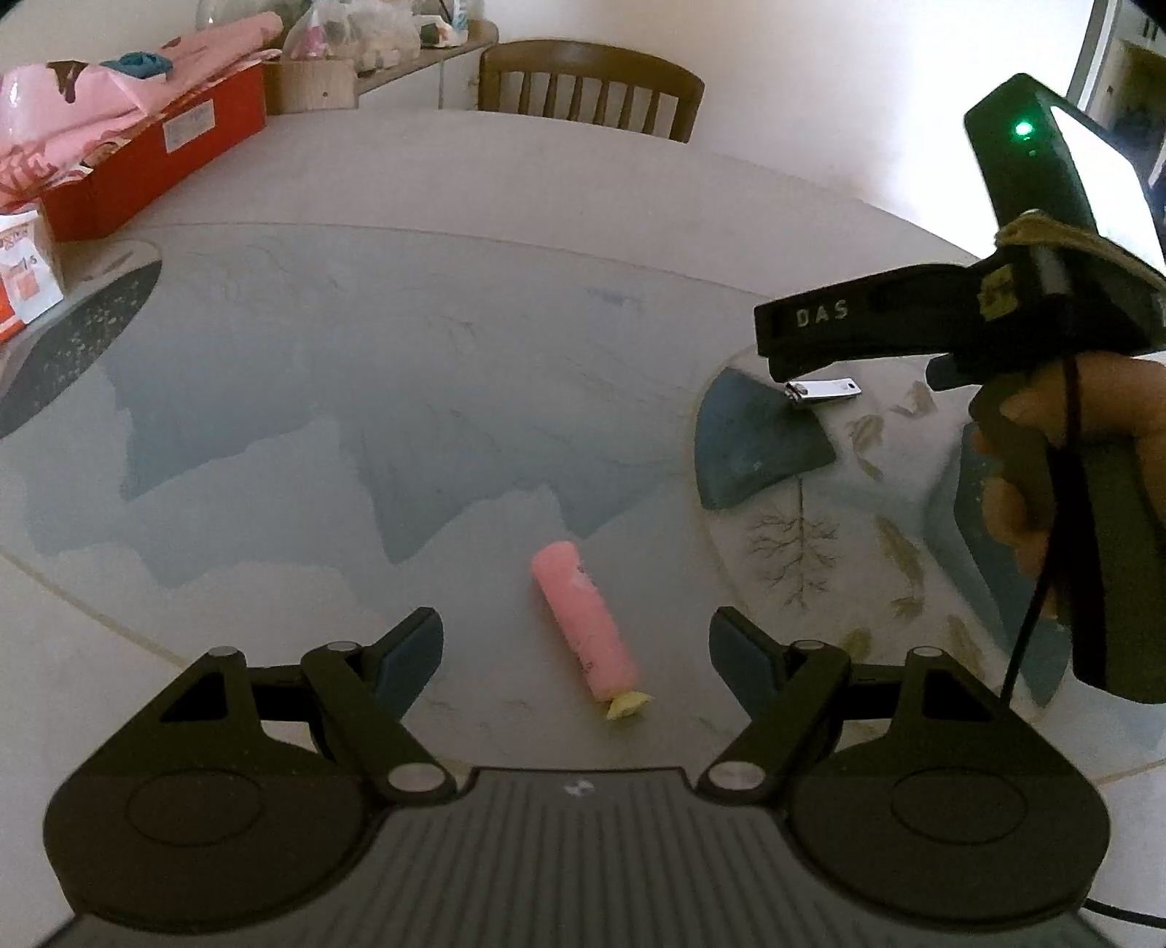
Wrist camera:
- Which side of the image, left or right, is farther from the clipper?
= left
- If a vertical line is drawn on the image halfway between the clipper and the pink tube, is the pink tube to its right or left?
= left
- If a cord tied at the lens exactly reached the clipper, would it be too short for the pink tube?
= no
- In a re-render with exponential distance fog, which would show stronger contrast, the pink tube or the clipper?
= the pink tube
